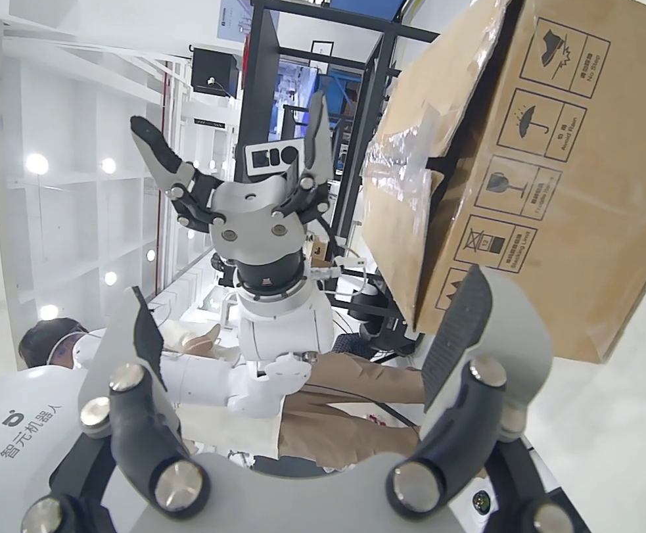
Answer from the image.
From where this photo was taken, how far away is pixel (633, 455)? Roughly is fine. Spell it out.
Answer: two hundred eleven millimetres
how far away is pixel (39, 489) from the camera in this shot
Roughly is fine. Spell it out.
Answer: two hundred eighty millimetres
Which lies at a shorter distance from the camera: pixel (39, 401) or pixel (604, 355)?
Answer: pixel (604, 355)
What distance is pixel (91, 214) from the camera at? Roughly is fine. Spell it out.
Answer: four thousand six hundred eighty-three millimetres
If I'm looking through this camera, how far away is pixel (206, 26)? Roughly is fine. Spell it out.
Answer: three thousand four hundred ninety-two millimetres
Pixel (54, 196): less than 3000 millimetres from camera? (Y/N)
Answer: N
